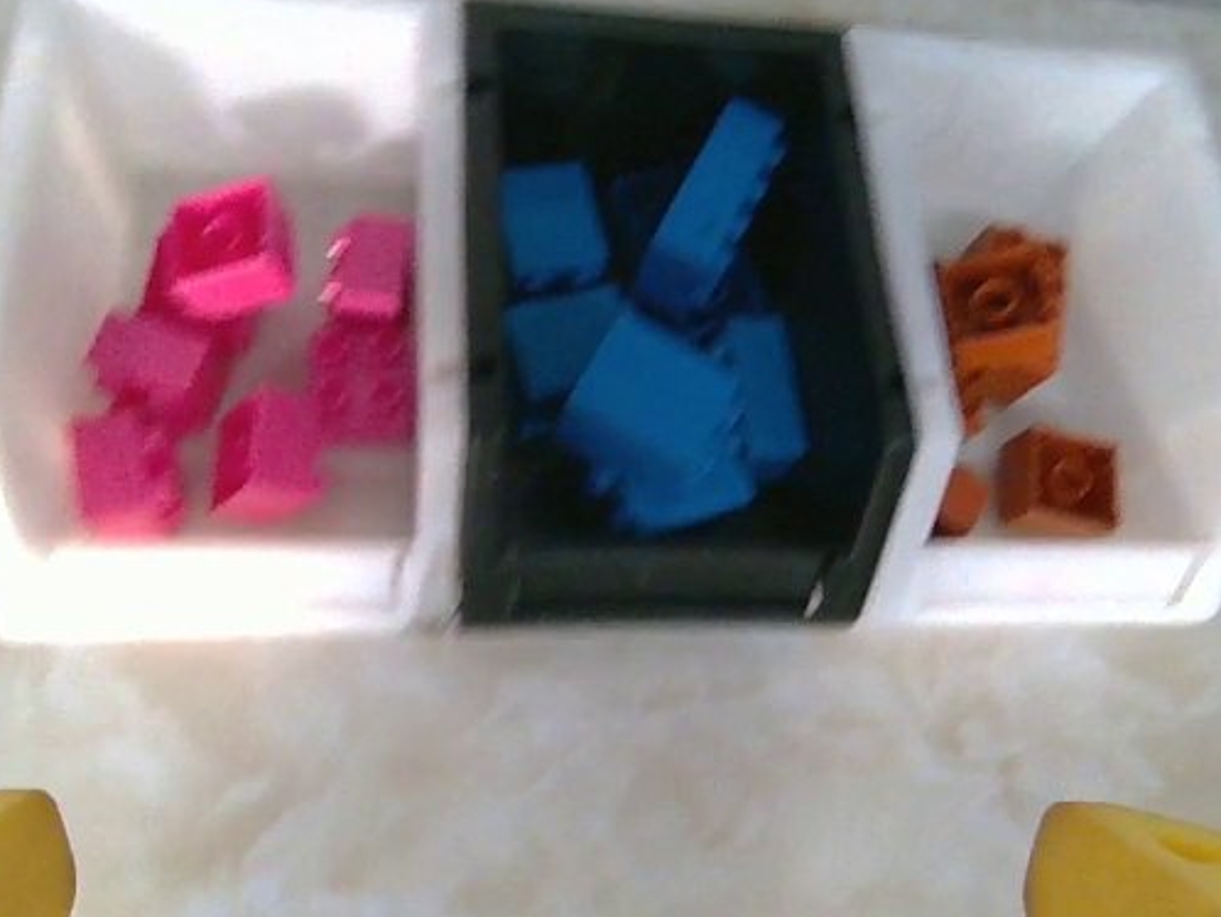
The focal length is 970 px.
Can the hand, opened 20 centimeters, get around the black container at (619, 94)?
A. Yes
B. No

A.

From the image, estimate how long the black container at (619, 94) really is.
A. 31.5 centimeters
B. 17.9 centimeters

B.

How far apart are the blue lego at (552, 231) and the black container at (619, 94) in real space, point to point?
A. 4.7 centimeters
B. 19.4 centimeters
C. 9.6 centimeters

A.

